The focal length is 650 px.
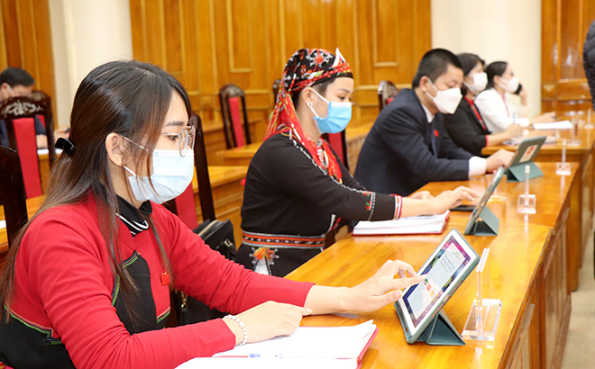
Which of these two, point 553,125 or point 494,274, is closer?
point 494,274

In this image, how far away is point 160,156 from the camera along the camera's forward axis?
48.8 inches

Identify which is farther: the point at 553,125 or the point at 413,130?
the point at 553,125

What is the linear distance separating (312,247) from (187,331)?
3.43 ft

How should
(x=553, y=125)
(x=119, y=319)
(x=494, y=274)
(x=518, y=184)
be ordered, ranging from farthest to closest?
1. (x=553, y=125)
2. (x=518, y=184)
3. (x=494, y=274)
4. (x=119, y=319)

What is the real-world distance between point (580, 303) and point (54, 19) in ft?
21.0

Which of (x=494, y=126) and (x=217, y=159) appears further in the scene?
(x=217, y=159)

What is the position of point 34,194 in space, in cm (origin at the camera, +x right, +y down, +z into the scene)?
(-151, 6, 372)

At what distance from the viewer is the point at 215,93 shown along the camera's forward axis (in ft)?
24.2

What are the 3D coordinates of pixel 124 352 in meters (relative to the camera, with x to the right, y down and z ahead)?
(-0.27, 0.26, 1.01)

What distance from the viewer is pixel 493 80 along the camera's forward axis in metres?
4.80

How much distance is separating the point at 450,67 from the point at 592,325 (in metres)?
1.35

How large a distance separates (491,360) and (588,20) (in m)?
5.87

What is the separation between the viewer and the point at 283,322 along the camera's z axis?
3.84 ft

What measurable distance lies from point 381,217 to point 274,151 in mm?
392

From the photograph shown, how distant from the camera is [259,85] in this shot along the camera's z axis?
23.5 feet

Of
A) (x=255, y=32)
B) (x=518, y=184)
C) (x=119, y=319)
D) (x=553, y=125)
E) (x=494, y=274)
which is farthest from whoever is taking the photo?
(x=255, y=32)

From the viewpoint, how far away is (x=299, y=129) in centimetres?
209

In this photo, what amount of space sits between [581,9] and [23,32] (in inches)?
231

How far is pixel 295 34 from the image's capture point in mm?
6875

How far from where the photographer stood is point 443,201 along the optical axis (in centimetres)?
204

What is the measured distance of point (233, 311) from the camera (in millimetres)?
1403

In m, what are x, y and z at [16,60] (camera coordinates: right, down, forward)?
(-3.16, -1.40, 7.29)
